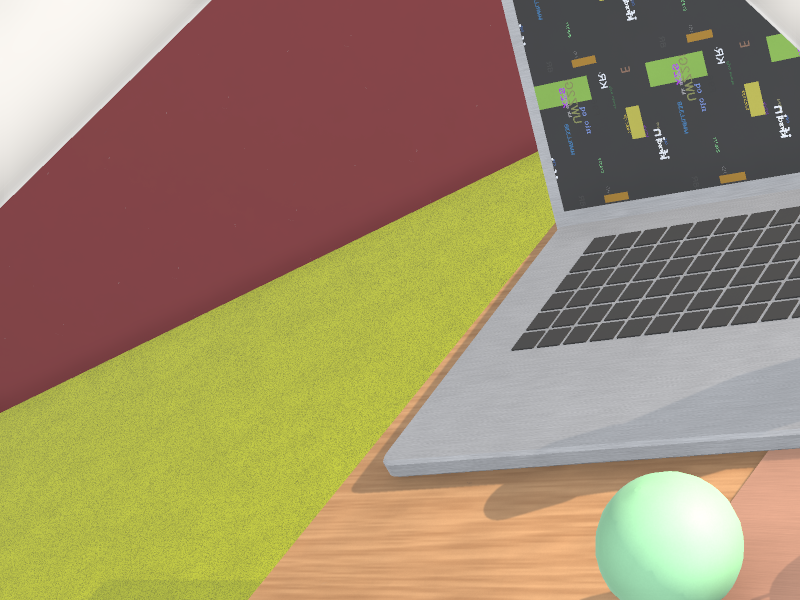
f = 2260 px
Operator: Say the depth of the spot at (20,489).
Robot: 3.72 m.
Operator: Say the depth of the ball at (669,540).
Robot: 0.99 m.
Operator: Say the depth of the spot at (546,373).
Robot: 1.26 m.
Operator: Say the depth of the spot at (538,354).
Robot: 1.29 m.
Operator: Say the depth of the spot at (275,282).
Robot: 3.92 m.
